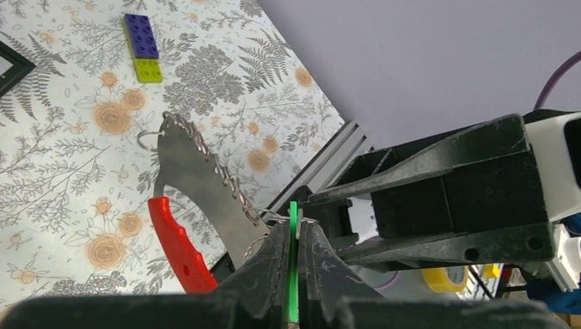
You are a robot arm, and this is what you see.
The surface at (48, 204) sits 42.0 cm from the camera.
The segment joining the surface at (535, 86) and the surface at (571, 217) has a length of 87.5 cm.
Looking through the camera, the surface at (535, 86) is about 55.2 cm away.
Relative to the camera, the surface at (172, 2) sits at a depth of 60.1 cm.
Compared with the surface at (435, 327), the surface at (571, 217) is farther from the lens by 113.3 cm.
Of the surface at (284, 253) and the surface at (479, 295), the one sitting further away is the surface at (479, 295).
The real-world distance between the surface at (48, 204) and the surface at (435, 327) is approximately 48.3 cm.
